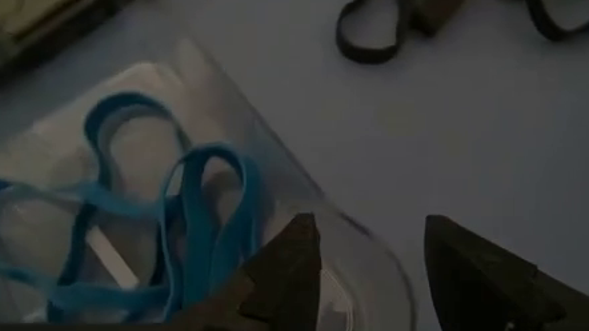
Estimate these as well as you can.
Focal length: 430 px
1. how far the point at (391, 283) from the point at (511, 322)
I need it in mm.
About 174mm
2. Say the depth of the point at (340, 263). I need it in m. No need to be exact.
About 0.24m
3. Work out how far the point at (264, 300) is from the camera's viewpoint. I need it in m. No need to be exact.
About 0.06m
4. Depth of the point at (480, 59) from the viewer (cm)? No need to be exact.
About 27cm
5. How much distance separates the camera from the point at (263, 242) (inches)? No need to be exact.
About 10in
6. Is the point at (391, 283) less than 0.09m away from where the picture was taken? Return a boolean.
False
